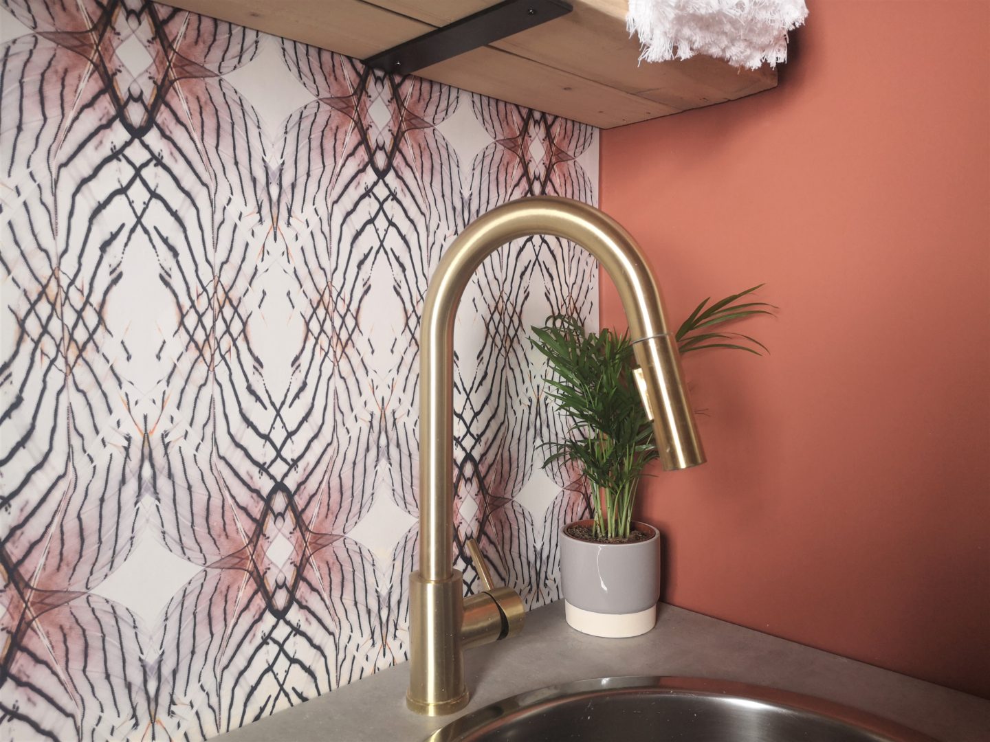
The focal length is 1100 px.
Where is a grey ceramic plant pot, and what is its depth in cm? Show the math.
Location: (611, 584)
Endpoints: (569, 523), (645, 632)
Apparent size = sqrt((645 - 569)^2 + (632 - 523)^2) = 133 px
Actual size ≈ 13.4 cm
Depth = focal length * actual size / apparent size = 1100 * 13.4 / 133 = 110.8 cm
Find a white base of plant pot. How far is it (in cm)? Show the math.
Location: (610, 622)
Endpoints: (567, 620), (656, 624)
Apparent size = sqrt((656 - 567)^2 + (624 - 620)^2) = 89 px
Actual size ≈ 9.0 cm
Depth = focal length * actual size / apparent size = 1100 * 9.0 / 89 = 111.2 cm
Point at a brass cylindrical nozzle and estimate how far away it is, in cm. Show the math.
Location: (667, 402)
Endpoints: (650, 337), (685, 468)
Apparent size = sqrt((685 - 650)^2 + (468 - 337)^2) = 136 px
Actual size ≈ 10.2 cm
Depth = focal length * actual size / apparent size = 1100 * 10.2 / 136 = 82.5 cm
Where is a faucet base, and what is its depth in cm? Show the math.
Location: (436, 645)
Endpoints: (436, 580), (436, 715)
Apparent size = 715 - 580 = 135 px
Actual size ≈ 11.7 cm
Depth = focal length * actual size / apparent size = 1100 * 11.7 / 135 = 95.3 cm
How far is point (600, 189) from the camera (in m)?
1.286
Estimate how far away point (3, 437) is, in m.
0.827
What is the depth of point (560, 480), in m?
1.241
